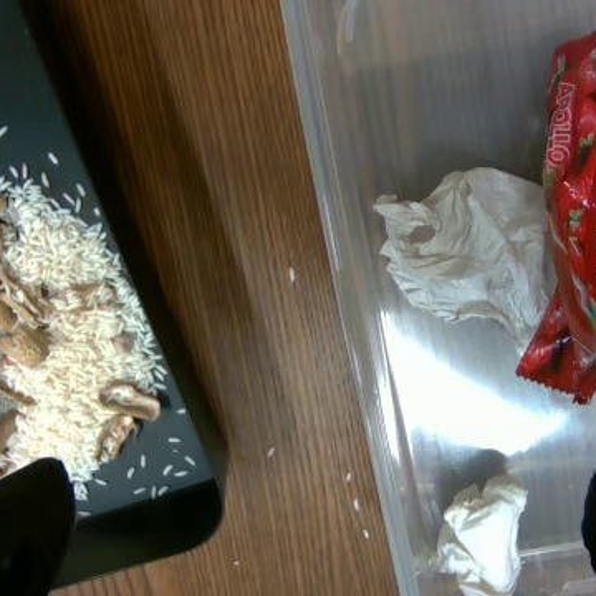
Where does the white tissue at pixel column 479, row 555 sit laterally compared with the fingertips in inches? No need to be exact.
Answer:
Right 3 inches
in my own camera frame should I move up or down so I'm pointing straight at the white tissue at pixel column 479, row 555
Answer:
Down
I'd like the distance from the camera to the white tissue at pixel column 479, row 555. Use inches. No need to be exact.
Answer:
9 inches
